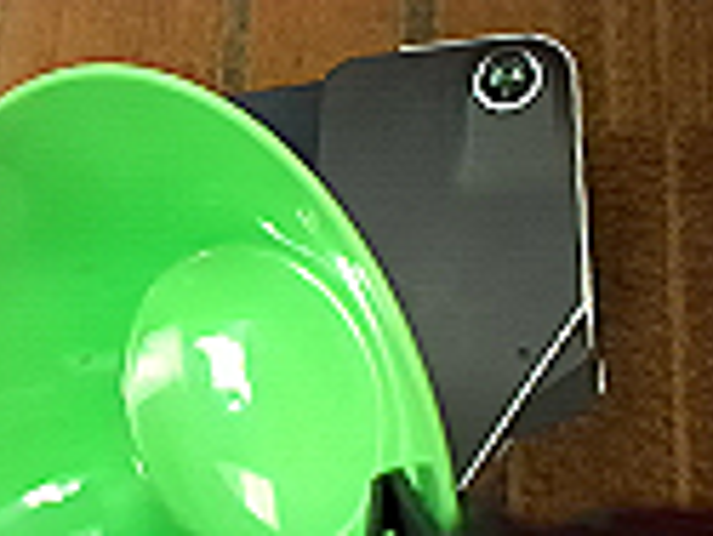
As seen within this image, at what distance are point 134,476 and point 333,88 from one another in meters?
0.402

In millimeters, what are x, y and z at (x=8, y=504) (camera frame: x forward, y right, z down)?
(169, -118, 80)

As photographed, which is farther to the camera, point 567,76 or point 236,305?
point 567,76

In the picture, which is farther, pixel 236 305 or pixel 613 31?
pixel 613 31

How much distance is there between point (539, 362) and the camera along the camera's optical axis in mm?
395

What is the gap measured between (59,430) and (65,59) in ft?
3.406

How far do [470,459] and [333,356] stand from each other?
0.872 feet

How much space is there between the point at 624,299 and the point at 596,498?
9.46 inches

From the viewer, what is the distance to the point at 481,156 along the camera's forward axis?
1.461 feet

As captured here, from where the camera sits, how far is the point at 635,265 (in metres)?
0.636

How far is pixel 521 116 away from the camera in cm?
43.9

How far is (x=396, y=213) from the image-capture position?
1.491ft

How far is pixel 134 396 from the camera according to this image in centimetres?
18.7

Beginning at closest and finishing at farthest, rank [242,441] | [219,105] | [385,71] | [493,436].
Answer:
[219,105] < [242,441] < [493,436] < [385,71]

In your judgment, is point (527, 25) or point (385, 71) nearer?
point (385, 71)

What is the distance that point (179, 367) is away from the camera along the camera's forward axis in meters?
0.180

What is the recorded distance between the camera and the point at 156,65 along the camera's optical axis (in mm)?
916

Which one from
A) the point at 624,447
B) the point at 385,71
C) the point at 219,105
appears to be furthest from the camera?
the point at 624,447

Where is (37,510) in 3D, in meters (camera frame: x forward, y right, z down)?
(0.171, -0.109, 0.083)

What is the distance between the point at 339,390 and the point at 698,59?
70.4 cm

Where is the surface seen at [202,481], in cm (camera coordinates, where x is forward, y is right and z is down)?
(17.5, -5.3, 7.4)

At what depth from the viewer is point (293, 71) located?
0.818m

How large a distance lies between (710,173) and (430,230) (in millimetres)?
405
